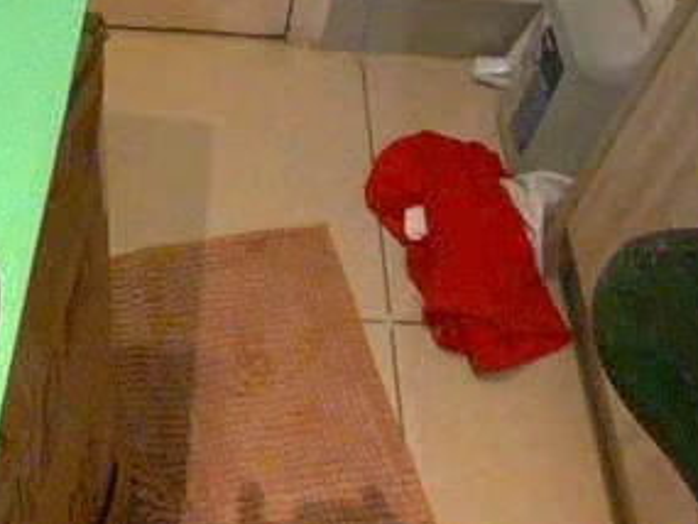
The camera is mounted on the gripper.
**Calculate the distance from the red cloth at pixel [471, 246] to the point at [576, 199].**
Somewhere around 10.7 cm.

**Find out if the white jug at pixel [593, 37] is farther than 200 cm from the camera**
No.

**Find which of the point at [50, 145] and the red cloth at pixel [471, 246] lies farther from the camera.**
The red cloth at pixel [471, 246] is farther.

